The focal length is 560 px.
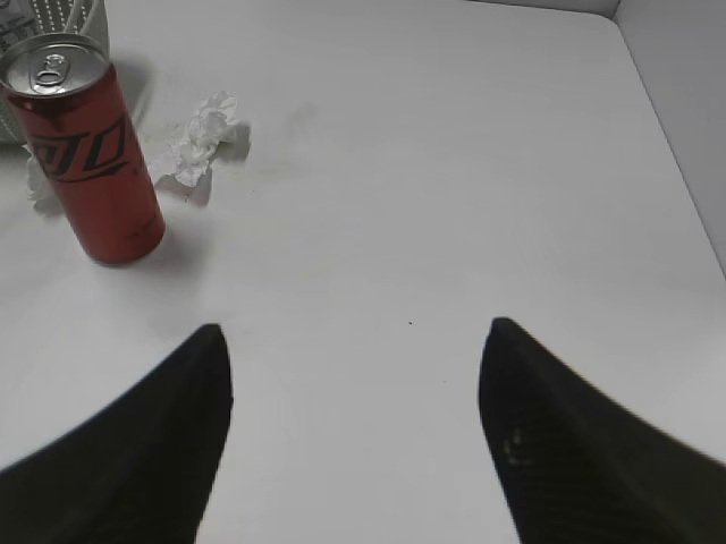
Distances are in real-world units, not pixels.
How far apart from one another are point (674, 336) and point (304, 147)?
1.016ft

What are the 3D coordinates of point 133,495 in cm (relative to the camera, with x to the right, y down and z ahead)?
(-3.0, 3.1, 7.2)

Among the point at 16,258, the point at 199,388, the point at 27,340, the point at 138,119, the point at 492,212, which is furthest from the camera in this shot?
the point at 138,119

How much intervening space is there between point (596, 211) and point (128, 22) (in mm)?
475

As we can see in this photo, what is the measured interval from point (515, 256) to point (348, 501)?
0.210 meters

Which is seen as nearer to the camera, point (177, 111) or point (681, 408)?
point (681, 408)

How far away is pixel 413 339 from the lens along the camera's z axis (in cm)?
36.2

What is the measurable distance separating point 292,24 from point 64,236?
0.323 meters

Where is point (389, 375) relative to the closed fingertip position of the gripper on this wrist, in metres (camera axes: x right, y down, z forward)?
(0.016, 0.052, 0.224)

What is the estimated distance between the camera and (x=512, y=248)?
41.6 centimetres

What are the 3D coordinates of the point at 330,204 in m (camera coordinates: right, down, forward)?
(-0.027, -0.036, 0.430)

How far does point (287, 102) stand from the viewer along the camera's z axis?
500 mm

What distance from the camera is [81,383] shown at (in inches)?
12.83

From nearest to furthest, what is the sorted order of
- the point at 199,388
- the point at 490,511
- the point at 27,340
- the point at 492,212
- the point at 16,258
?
the point at 199,388 < the point at 490,511 < the point at 27,340 < the point at 16,258 < the point at 492,212

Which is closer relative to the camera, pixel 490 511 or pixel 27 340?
pixel 490 511

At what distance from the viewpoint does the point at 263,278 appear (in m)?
0.382

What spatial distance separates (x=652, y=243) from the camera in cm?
43.1

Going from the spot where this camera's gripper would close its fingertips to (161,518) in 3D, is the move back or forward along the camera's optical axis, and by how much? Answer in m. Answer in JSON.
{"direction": "back", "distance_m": 0.039}

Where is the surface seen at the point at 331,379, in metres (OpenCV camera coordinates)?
(-0.021, 0.078, 0.340)

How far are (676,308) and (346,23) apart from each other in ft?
1.369

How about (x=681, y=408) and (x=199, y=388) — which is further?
(x=681, y=408)

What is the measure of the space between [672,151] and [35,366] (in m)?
0.525

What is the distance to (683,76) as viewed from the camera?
19.75 inches

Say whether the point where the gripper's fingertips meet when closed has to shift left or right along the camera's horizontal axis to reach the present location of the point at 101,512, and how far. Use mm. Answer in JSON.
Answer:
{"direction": "left", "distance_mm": 28}

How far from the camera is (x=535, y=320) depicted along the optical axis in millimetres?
378

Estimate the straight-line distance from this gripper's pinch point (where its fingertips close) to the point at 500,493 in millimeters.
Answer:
227

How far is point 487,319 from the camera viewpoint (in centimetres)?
37.6
